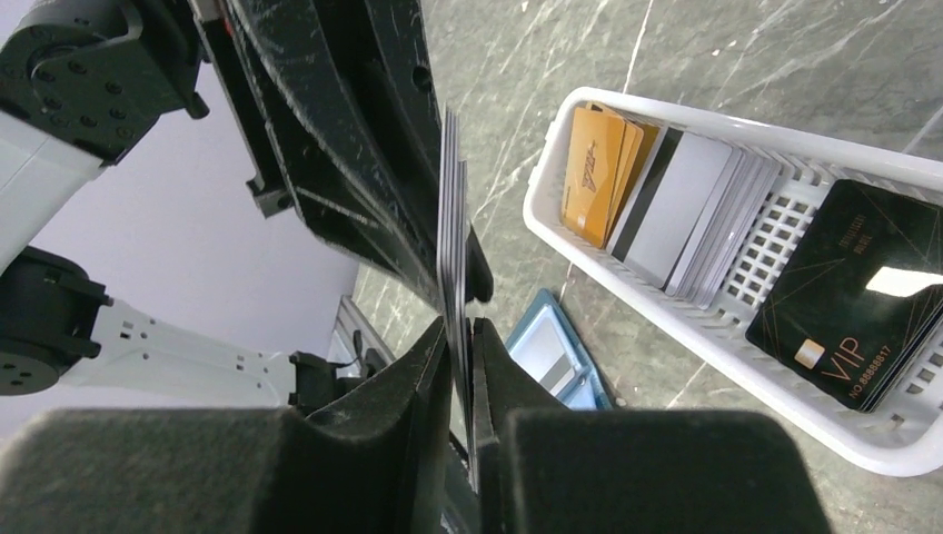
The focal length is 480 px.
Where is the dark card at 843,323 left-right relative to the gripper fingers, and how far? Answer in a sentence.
The left-right offset of the dark card at 843,323 with respect to the end effector is 16.0 cm to the right.

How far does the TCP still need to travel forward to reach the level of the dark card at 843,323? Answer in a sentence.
The along-axis distance from the fingertips to the dark card at 843,323 works out to 3.1 cm.

